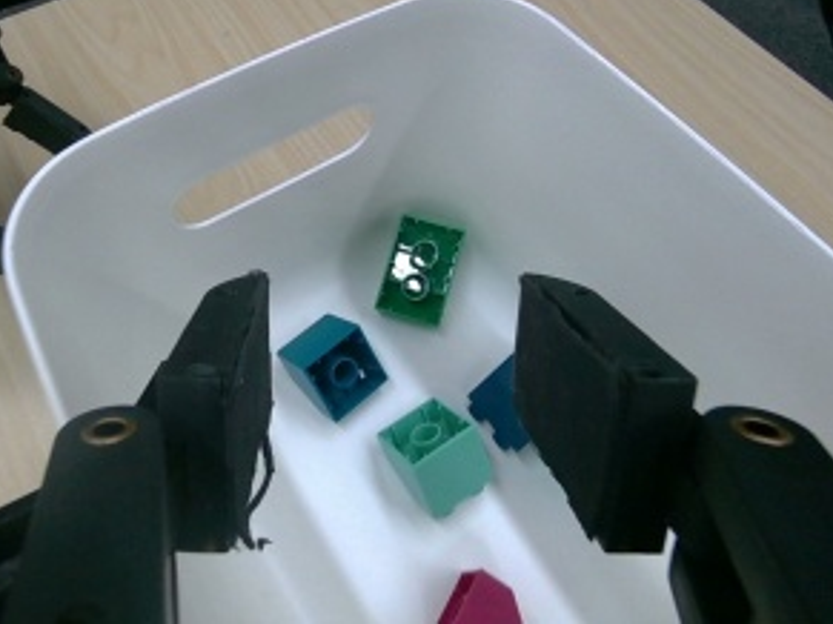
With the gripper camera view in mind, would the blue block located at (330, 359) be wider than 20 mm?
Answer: yes
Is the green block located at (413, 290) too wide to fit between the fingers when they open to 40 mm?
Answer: no
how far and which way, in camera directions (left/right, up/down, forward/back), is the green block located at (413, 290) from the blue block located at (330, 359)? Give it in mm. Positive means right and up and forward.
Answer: [39, 30, 22]
